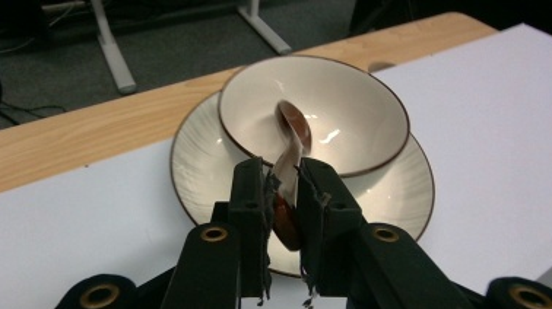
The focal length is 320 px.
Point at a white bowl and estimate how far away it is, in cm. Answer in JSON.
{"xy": [348, 105], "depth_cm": 22.5}
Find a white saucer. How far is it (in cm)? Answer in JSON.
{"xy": [392, 191], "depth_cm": 22.3}
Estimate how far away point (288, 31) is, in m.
1.615
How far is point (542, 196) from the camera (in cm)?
25.1
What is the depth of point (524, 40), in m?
0.422
